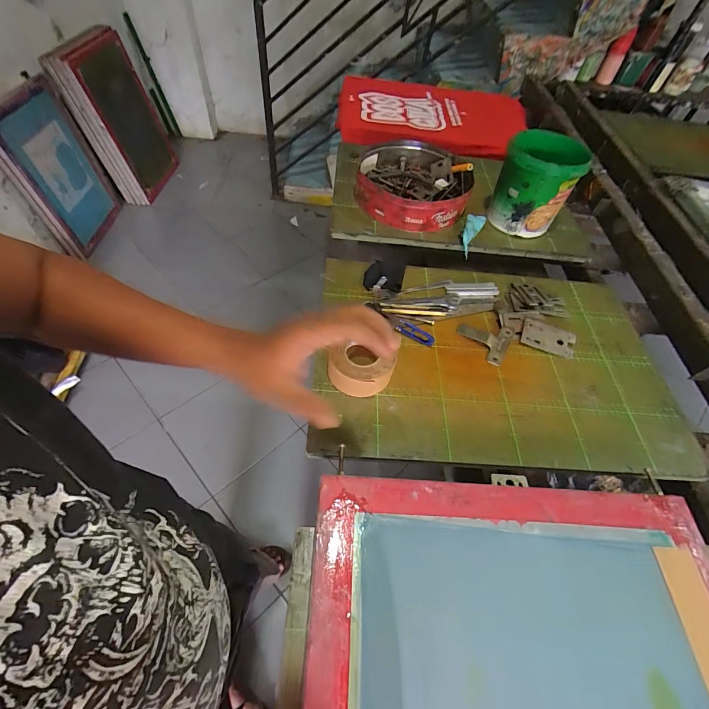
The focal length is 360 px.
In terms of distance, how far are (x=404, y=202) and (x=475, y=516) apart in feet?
1.902

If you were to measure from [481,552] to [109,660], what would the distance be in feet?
1.155

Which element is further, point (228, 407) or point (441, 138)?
point (228, 407)

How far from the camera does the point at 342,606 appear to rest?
365 millimetres

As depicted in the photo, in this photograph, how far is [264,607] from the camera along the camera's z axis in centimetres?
112.2

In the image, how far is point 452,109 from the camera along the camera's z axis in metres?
1.098

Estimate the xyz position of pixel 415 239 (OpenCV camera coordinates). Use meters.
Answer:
(0.131, -0.248, 0.769)

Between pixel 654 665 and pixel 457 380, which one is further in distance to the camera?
pixel 457 380

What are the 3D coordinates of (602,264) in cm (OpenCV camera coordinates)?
(58.6, -21.2, 84.2)

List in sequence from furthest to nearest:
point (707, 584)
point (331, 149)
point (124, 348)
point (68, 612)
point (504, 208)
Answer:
point (331, 149) > point (504, 208) > point (707, 584) > point (124, 348) > point (68, 612)

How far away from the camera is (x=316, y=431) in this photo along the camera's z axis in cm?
49.3

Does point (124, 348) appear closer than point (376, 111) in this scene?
Yes

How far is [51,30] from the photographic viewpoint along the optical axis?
156.7cm

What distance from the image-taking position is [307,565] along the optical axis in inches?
16.06

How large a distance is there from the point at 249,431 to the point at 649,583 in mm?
1307

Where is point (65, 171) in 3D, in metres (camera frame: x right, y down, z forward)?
(-1.285, -0.813, 1.584)

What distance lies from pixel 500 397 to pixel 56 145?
220.9 centimetres

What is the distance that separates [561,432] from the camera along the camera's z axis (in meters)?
0.533

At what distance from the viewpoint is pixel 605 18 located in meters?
1.473

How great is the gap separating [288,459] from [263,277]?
1100 mm

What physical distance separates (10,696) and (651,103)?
286.2 cm

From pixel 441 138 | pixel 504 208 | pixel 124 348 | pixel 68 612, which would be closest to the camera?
pixel 68 612

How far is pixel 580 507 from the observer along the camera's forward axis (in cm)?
44.4
